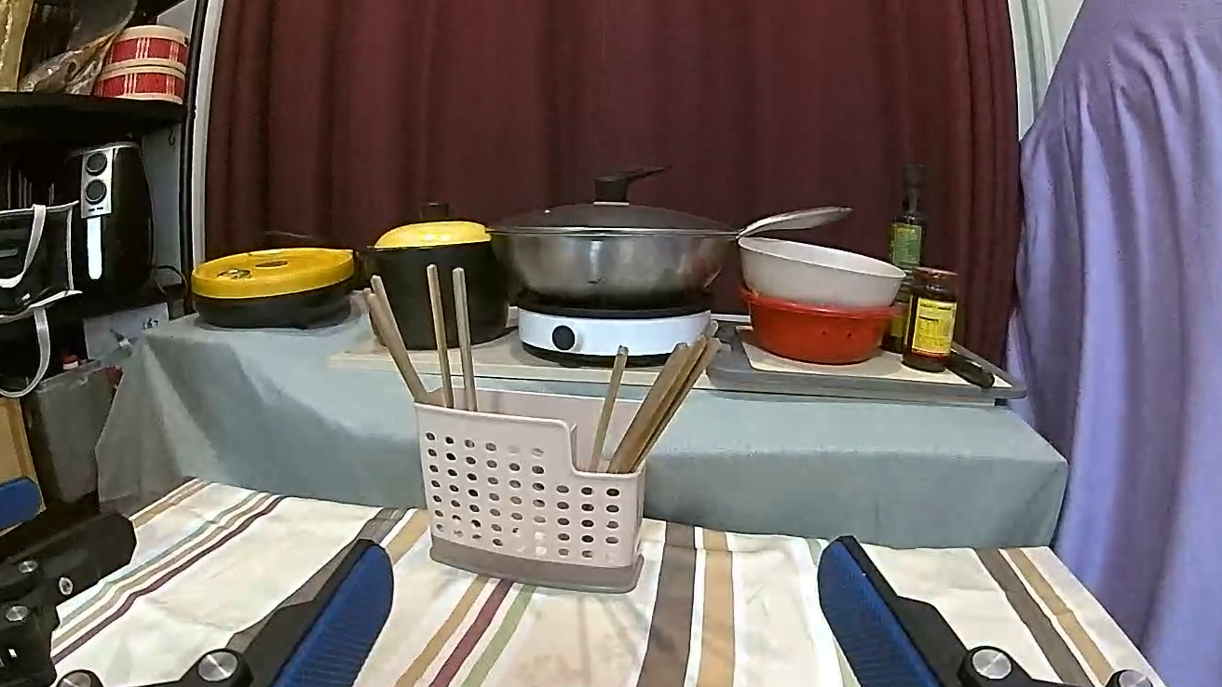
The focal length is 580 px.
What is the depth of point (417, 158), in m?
1.12
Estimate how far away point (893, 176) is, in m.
0.95
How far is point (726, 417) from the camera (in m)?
0.61
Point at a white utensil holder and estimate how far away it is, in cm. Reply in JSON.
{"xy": [515, 506], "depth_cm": 44.7}
